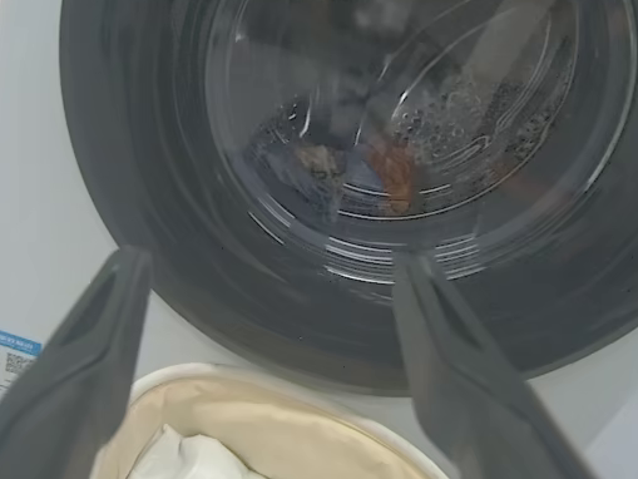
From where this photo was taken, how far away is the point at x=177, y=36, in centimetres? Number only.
41.6

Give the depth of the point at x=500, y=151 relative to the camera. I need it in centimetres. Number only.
49.9

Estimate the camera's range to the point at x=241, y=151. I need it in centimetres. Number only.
48.6

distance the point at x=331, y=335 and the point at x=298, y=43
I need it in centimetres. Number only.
22.8

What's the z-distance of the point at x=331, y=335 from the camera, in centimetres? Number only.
49.8

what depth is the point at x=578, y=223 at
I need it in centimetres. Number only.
47.4

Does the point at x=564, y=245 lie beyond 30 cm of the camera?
yes

